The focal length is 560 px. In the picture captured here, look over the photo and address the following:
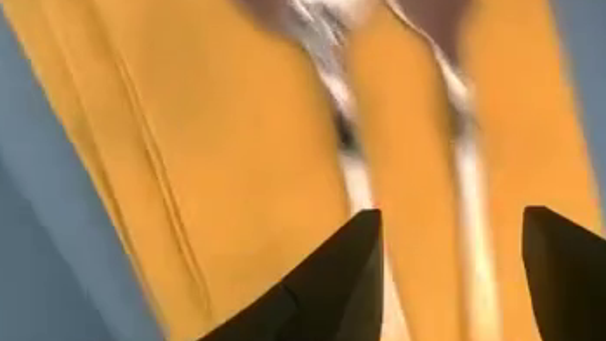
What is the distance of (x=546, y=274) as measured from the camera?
0.289 feet

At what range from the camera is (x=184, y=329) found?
14.2cm

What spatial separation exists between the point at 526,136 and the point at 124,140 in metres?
0.10

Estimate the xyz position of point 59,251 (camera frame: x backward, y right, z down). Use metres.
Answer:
(-0.133, -0.051, 0.017)

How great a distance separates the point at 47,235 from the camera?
0.13 m

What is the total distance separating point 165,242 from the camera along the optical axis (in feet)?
0.45

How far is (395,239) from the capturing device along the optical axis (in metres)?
0.15

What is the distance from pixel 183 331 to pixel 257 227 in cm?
3.0

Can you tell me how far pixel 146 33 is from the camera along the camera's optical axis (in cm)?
12.8

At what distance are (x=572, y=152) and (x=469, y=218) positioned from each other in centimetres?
3.8

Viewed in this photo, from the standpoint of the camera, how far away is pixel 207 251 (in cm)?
13.9

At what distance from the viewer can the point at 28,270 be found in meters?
0.13

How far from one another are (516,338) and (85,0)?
140mm

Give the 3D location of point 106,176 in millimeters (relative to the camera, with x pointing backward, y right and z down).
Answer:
(-132, -42, 1)

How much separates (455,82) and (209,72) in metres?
0.06

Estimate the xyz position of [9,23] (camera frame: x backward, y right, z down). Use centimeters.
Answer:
(-12.3, -5.9, -3.0)

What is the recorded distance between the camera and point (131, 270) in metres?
0.14

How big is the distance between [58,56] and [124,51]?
1.3cm
